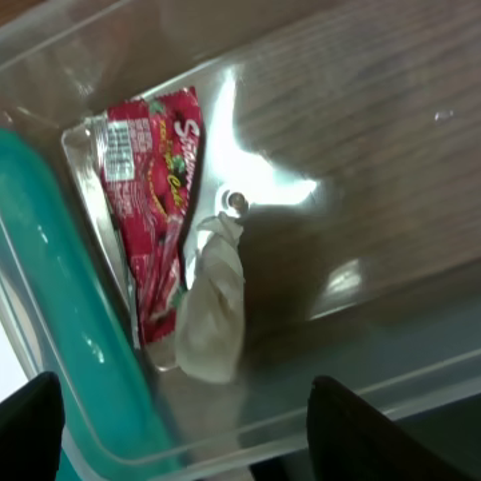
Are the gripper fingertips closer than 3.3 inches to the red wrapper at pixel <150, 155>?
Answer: No
